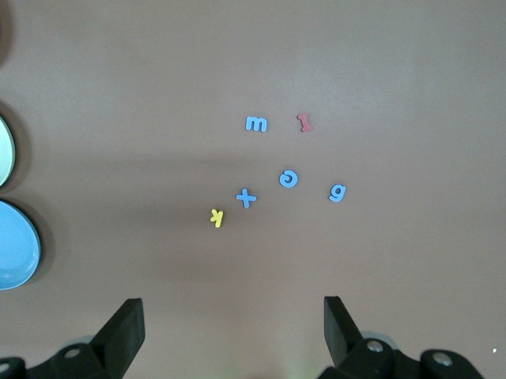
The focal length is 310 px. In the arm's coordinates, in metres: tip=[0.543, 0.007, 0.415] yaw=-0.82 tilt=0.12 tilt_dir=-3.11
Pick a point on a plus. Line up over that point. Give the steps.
Plus: pixel (246, 198)
Going straight down, the gripper lands at: (265, 176)
Offset right in the image ≈ -0.035 m
Offset up in the image ≈ -0.042 m
Image right, in the arm's axes = (cos(yaw), sin(yaw)) = (cos(-0.82), sin(-0.82)) = (0.682, -0.731)
Image up, in the arm's axes = (-sin(yaw), cos(yaw)) = (0.731, 0.682)
Move = offset right × image right + offset up × image up = -0.035 × (0.682, -0.731) + (-0.042) × (0.731, 0.682) = (-0.055, -0.003) m
Target = tip + move = (0.543, 0.007) + (-0.055, -0.003) = (0.488, 0.004) m
Length of the move = √((-0.055)² + (-0.003)²) = 0.055 m
Already lined up (within 0.02 m)? 0.055 ≥ 0.02, so no
